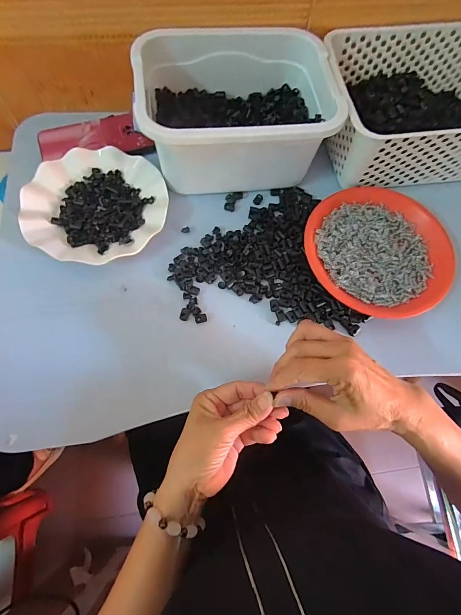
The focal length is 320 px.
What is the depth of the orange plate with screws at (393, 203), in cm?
44.2
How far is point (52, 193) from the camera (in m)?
0.423
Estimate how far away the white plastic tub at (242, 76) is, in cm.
44.6
